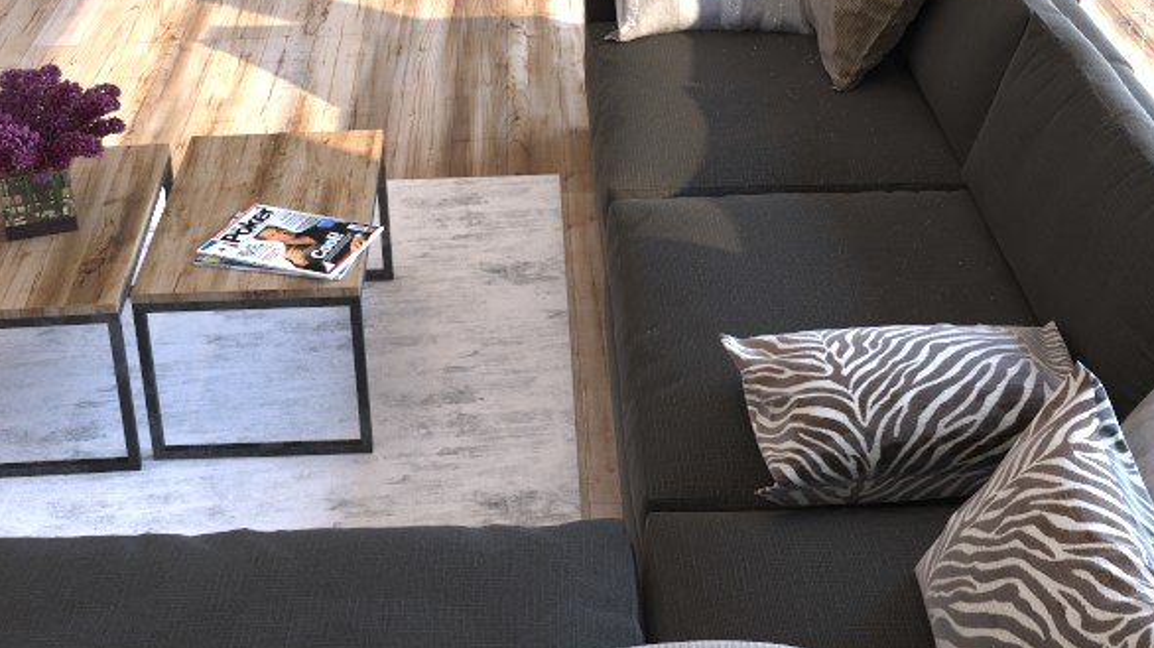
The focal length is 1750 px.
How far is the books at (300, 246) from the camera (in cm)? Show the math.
Edge pixels: (196, 262), (382, 227)
Physical size ~ 34.3 cm
Apparent size = sqrt((382 - 196)**2 + (262 - 227)**2) = 189 px
Distance = focal length * physical size / apparent size = 1750 * 34.3 / 189 = 317.6 cm
